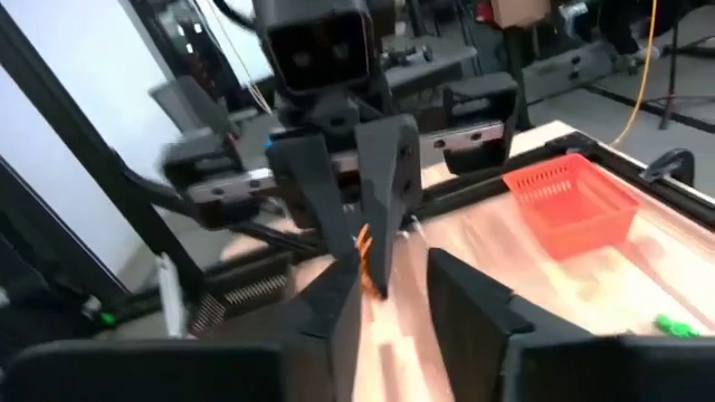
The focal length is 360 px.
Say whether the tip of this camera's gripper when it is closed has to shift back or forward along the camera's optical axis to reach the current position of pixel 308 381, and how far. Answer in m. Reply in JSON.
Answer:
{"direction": "back", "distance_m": 0.065}

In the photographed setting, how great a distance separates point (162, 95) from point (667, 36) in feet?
11.420

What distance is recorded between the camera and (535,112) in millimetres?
2746

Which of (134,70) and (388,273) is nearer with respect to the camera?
(388,273)

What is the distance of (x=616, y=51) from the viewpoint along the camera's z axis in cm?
278.8

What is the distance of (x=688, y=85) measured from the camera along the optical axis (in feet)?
7.498

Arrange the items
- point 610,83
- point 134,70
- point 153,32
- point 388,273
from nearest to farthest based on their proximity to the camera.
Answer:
1. point 388,273
2. point 610,83
3. point 134,70
4. point 153,32

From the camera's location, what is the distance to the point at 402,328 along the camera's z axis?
450 millimetres

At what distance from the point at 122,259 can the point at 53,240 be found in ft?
2.582

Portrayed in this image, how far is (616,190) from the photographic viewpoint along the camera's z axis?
17.78 inches

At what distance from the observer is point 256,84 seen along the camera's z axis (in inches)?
115.42

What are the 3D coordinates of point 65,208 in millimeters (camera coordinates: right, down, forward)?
(-1926, 49, 2303)

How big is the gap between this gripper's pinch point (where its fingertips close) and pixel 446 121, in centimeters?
11.5

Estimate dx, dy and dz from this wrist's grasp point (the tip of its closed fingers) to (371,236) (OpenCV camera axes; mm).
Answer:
(-8, -4, 39)

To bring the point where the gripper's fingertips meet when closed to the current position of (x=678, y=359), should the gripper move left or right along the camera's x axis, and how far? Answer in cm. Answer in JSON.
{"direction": "right", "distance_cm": 1.9}

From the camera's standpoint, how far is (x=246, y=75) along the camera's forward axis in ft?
9.424

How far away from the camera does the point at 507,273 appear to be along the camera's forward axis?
0.465 meters

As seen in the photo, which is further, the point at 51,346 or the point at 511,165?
the point at 511,165

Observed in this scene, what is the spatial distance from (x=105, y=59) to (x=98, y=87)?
26.5cm

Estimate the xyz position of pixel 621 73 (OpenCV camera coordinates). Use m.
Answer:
(1.958, -0.971, 2.724)

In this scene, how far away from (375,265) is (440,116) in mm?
98

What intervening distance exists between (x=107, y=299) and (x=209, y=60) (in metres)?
3.060

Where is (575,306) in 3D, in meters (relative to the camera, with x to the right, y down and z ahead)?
(0.231, 0.116, 0.393)

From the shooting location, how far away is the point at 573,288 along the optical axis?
412mm

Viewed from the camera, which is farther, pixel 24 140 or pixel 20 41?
pixel 24 140

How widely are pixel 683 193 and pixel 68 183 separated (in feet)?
10.058

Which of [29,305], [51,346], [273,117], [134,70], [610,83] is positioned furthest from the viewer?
[134,70]
